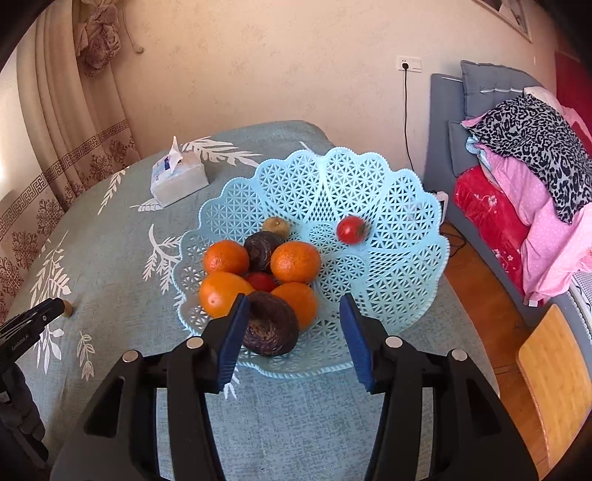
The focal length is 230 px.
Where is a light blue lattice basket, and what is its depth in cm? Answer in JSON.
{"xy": [391, 273], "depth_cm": 16.3}
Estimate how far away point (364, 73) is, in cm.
89.6
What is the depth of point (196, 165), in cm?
32.4
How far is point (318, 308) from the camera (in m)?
0.17
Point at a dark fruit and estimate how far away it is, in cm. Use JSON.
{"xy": [272, 329], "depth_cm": 12.3}
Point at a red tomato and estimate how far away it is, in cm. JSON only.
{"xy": [352, 228], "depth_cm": 19.2}
